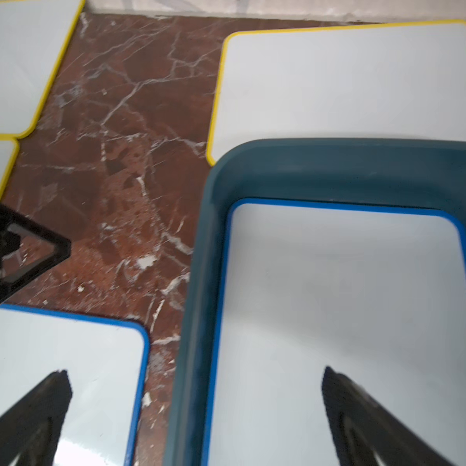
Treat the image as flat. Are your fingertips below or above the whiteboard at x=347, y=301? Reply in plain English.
In the image, the fingertips are below the whiteboard at x=347, y=301.
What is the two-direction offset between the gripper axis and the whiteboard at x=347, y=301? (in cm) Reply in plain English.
To center the whiteboard at x=347, y=301 on the tool axis, the gripper moves 13.1 centimetres to the right and 6.2 centimetres down.
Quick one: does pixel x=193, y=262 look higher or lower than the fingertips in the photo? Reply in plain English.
In the photo, pixel x=193, y=262 appears higher than the fingertips.
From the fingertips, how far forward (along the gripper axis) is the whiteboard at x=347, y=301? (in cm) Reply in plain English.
Projected onto the approach axis, the distance from the fingertips to the whiteboard at x=347, y=301 comes to 11.7 centimetres.
